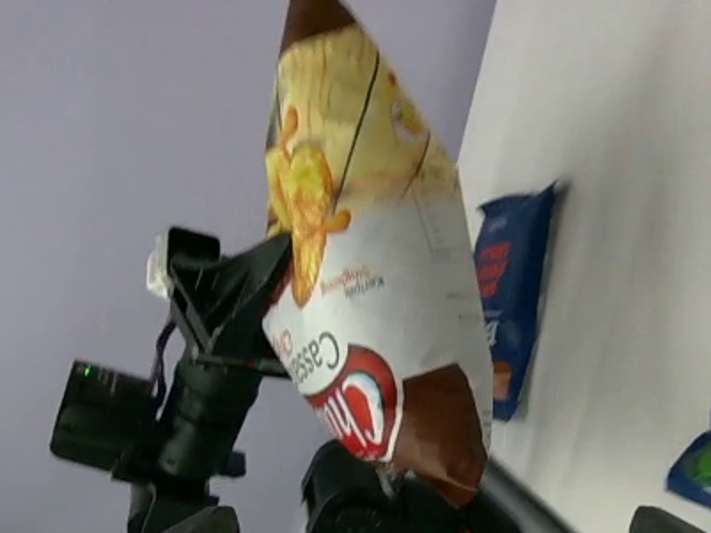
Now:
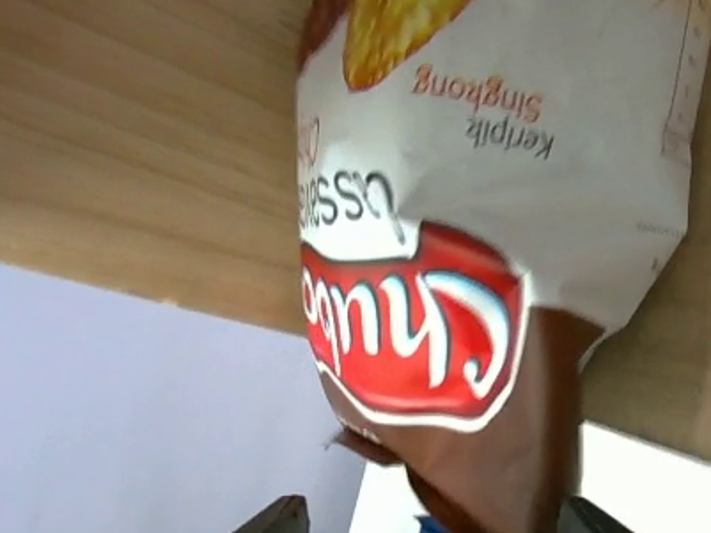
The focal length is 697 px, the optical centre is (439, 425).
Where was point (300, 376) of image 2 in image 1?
hidden
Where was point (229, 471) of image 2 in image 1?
hidden
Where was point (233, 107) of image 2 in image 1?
out of view
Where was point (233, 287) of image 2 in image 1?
out of view
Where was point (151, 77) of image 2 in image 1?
out of view
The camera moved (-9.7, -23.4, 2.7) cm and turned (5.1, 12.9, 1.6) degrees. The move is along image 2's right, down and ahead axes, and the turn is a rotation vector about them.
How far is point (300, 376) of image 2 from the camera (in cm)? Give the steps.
Same point in image 1: hidden, so can't triangulate
Depth by eye ≈ 76.1 cm
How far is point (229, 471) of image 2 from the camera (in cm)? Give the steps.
Same point in image 1: hidden, so can't triangulate
Depth by eye ≈ 74.2 cm
